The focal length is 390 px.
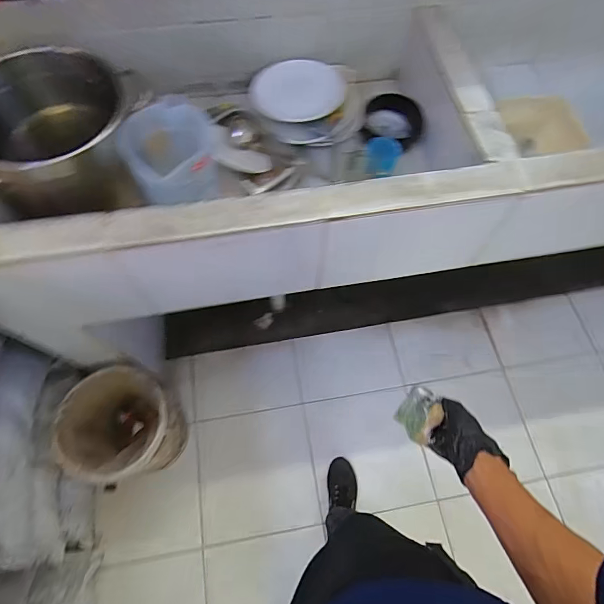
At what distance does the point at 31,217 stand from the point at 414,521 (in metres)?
1.43

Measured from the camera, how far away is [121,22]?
1.01 meters

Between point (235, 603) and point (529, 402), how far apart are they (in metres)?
1.34

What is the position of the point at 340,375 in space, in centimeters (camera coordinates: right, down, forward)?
(16.0, 30.1, 160.9)

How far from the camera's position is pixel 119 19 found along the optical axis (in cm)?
100.7

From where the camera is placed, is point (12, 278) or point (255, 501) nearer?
point (12, 278)

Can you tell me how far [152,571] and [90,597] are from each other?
189 millimetres

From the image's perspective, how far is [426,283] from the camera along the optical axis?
6.469 feet

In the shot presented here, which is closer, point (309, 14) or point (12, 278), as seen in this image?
point (12, 278)

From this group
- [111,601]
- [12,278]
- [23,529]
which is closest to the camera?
[12,278]

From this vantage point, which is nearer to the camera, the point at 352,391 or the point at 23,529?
the point at 23,529

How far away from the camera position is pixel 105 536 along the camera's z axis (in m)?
1.33

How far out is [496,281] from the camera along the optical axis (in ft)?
6.12

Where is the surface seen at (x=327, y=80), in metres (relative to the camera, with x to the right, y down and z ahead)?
(0.068, -0.588, 1.035)

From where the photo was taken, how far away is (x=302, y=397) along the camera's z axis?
1.56 metres

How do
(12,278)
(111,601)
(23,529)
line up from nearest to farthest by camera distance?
(12,278) → (23,529) → (111,601)

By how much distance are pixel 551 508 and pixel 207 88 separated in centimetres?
189.6

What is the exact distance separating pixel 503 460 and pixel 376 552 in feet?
1.09

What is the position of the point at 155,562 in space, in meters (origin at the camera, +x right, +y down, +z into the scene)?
(-0.505, 0.897, 1.340)

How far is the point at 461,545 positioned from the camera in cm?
129.5

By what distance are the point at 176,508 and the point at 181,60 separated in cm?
146.7

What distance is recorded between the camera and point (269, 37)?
44.40 inches

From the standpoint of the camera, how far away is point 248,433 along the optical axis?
1507 mm
